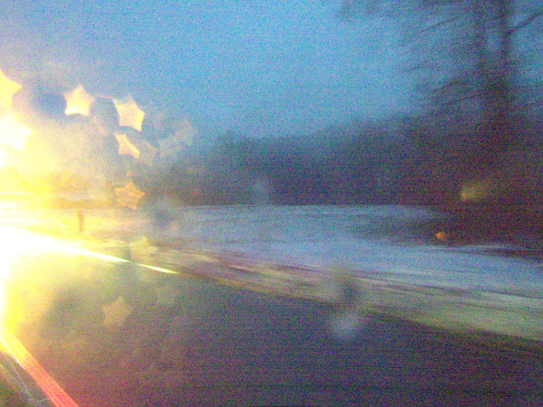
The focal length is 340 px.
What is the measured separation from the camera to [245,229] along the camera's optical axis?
21.6m

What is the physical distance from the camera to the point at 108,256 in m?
10.5

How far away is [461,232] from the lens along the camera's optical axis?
1129 cm

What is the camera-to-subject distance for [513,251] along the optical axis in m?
8.46

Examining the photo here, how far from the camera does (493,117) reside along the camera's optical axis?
13.8 m

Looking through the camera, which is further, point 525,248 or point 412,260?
point 525,248

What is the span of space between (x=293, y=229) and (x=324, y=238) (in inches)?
194

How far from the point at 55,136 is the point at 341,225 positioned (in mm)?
19915

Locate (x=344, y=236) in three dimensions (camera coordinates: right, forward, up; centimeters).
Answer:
(342, 1552, -148)

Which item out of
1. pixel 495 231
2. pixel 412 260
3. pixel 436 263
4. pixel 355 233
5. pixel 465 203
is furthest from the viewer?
pixel 355 233

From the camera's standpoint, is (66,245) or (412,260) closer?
(412,260)

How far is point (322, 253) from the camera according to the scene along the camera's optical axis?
337 inches

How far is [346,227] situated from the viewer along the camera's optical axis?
66.8 ft

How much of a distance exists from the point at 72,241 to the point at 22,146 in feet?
44.4

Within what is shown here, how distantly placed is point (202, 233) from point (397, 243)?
10.8 metres

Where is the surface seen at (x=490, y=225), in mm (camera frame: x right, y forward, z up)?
(7025, 10578, -682)

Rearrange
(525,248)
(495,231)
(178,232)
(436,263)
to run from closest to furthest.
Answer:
(436,263) < (525,248) < (495,231) < (178,232)

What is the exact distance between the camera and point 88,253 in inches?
448

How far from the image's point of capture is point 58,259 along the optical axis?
34.2 feet

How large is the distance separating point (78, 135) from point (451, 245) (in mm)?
10348

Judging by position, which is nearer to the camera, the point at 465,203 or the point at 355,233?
the point at 465,203

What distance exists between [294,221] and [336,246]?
15367 millimetres

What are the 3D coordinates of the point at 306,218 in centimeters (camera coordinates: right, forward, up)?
(311, 2922, -127)
